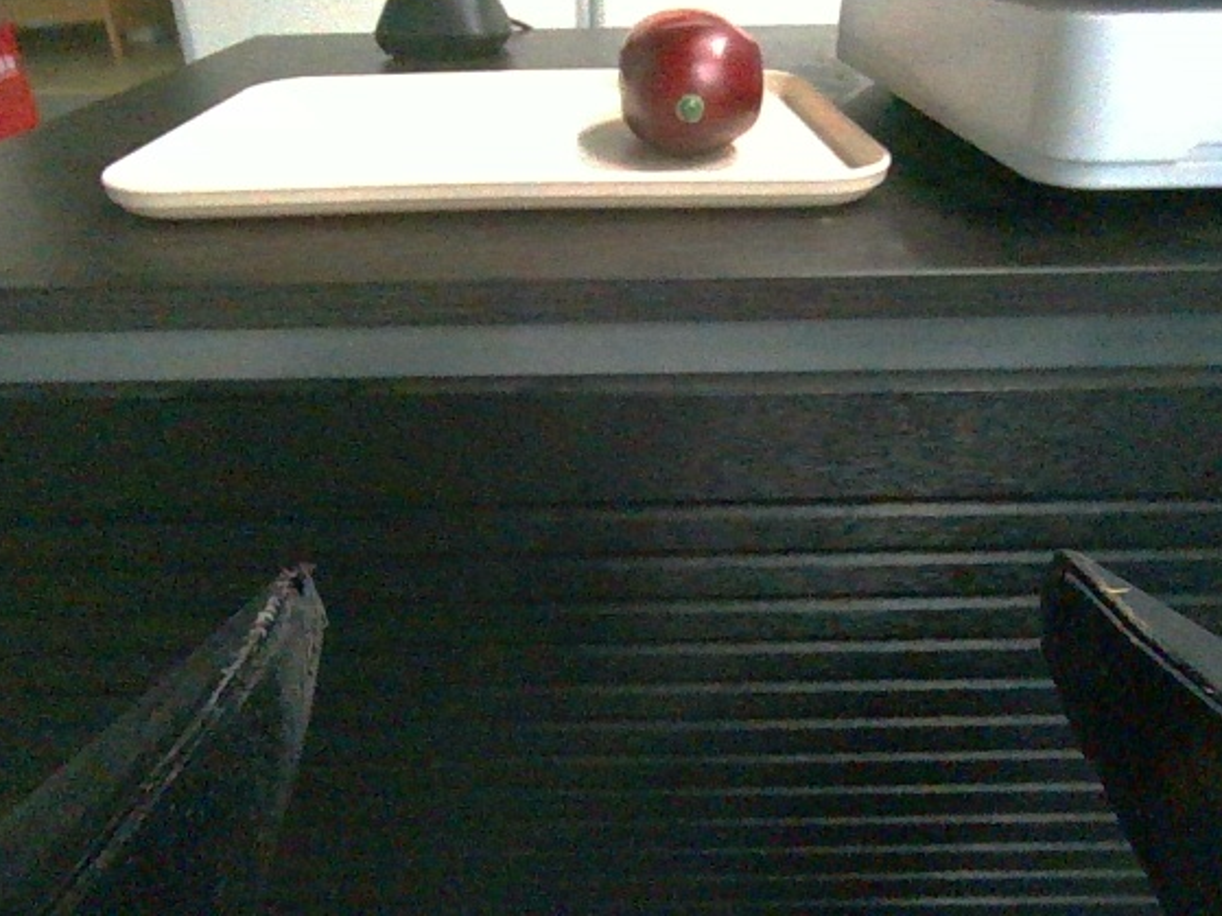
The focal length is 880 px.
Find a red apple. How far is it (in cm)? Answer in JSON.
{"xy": [689, 81], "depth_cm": 34.9}
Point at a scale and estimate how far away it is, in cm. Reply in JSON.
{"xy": [1070, 62], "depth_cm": 27.6}
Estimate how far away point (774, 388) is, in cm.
29.4
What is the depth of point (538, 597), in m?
0.326
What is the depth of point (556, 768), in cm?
37.6
